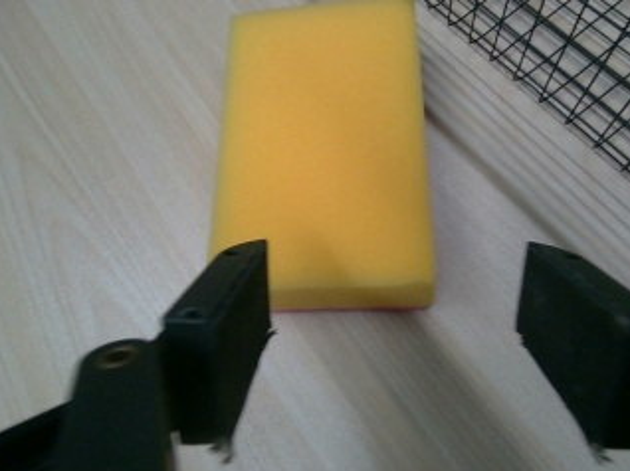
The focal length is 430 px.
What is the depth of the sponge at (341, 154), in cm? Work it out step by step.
Physical size ~ 6.8 cm
Opposite edges: (219, 157), (425, 153)
Size in pixels = sqrt((425 - 219)**2 + (157 - 153)**2) = 206 px
Distance from the camera = focal length * physical size / size in pixels = 430 * 6.8 / 206 = 14.2 cm
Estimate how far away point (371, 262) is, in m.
0.127
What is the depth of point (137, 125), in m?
0.189
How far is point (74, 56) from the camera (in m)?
0.207
